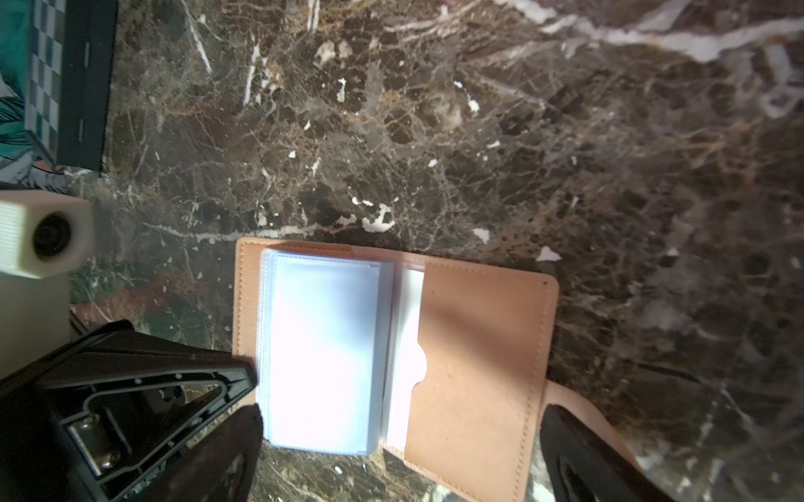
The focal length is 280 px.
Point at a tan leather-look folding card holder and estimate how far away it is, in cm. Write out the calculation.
Position in the image: (484, 393)
Opposite edges: (416, 470), (450, 259)
Apparent size = √((450 - 416)² + (470 - 259)²) = 214 px
Real size ≈ 10.4 cm
Depth = focal length · real size / apparent size = 280 · 10.4 / 214 = 13.6 cm
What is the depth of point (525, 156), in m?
0.119
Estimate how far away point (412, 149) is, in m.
0.144
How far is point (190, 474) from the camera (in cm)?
6.6
